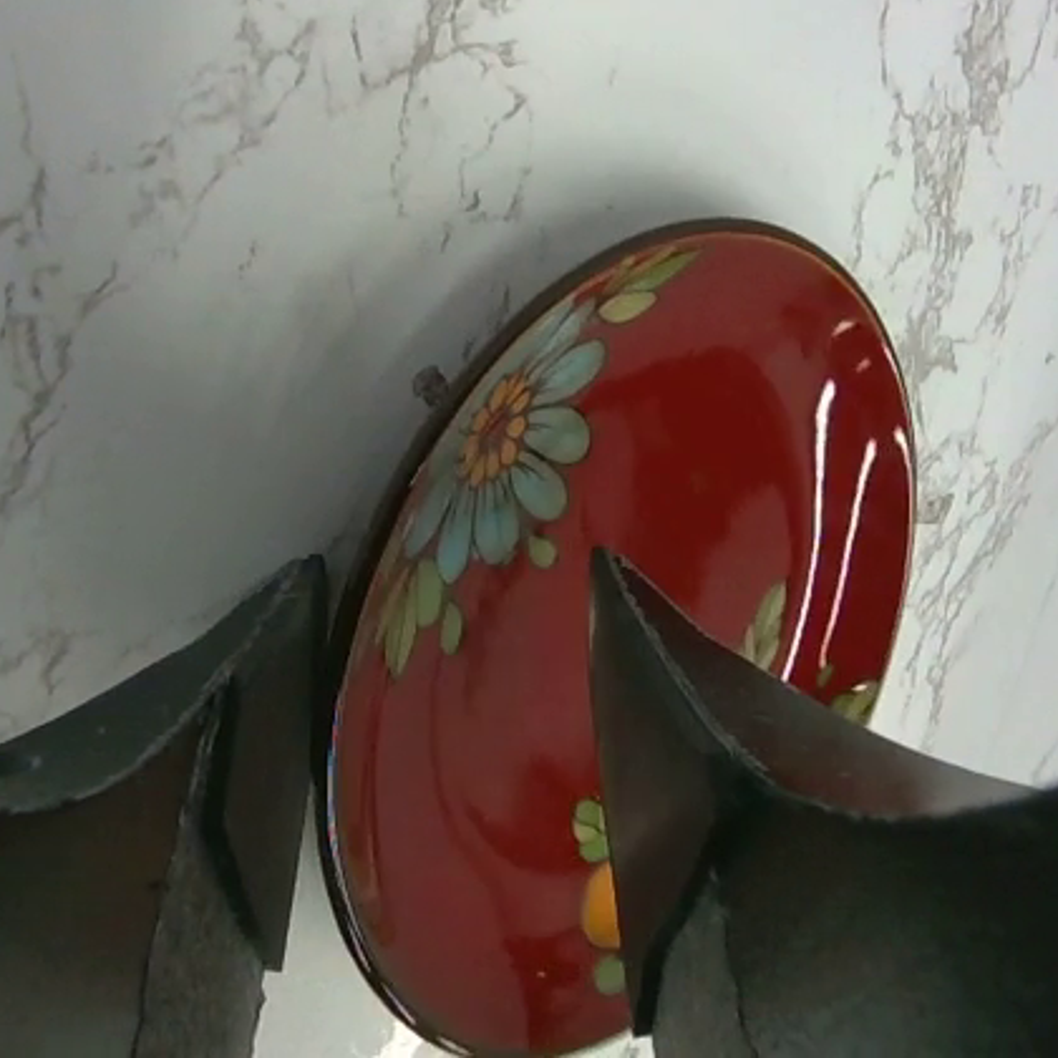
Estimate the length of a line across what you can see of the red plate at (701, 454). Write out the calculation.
Real span ≈ 15.5 cm
Edge pixels: (345, 942), (861, 289)
Span in the image = √((861 - 345)² + (942 - 289)²) = 832 px
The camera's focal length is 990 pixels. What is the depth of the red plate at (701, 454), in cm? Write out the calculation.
Distance from the camera = focal length × real span / span in the image = 990 × 15.5 / 832 = 18.4 cm
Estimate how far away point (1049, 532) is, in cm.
33.7
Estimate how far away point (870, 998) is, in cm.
5.3
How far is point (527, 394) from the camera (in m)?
0.16
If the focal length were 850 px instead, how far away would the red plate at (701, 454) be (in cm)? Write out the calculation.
Distance from the camera = focal length × real span / span in the image = 850 × 15.5 / 832 = 15.8 cm
